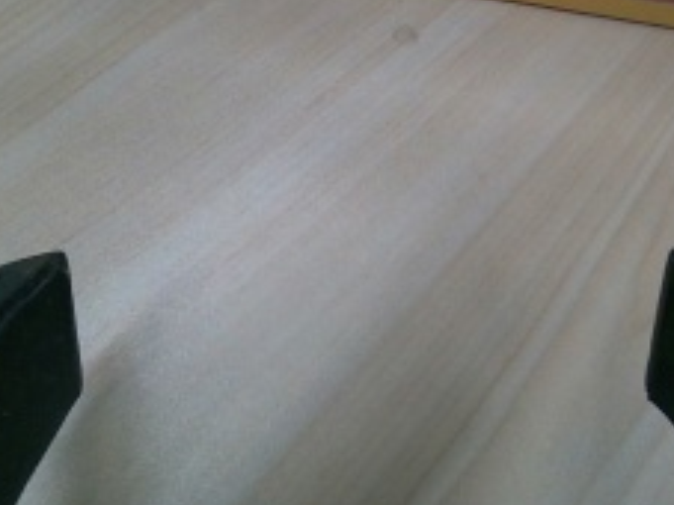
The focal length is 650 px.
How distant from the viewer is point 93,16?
0.14 meters

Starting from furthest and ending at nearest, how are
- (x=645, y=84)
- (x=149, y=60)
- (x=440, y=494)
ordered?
(x=645, y=84), (x=149, y=60), (x=440, y=494)

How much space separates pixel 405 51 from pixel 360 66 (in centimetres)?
1.2

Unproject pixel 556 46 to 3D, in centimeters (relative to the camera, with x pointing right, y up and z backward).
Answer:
(5.5, 5.2, -16.3)

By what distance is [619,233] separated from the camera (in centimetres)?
14.5

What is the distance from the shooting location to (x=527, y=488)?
120mm

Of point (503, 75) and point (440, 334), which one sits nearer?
point (440, 334)

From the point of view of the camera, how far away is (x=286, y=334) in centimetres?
12.2

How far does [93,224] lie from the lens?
0.12m

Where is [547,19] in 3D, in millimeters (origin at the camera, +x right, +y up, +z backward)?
(54, 60, -166)

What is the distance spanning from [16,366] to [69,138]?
0.07m

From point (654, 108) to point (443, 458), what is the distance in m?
0.10

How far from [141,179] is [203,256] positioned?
21 mm

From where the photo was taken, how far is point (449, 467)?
11.9 centimetres

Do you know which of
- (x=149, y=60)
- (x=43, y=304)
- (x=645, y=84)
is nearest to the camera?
(x=43, y=304)

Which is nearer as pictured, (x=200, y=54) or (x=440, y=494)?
(x=440, y=494)

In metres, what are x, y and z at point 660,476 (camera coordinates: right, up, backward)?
(0.061, -0.042, -0.126)

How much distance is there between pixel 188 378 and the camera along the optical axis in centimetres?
11.6

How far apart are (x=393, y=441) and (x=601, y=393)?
4.3 centimetres

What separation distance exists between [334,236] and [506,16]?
7.8 centimetres

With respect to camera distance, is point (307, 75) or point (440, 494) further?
point (307, 75)

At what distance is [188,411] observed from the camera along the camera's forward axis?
114 millimetres

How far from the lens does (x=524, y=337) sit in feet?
0.43
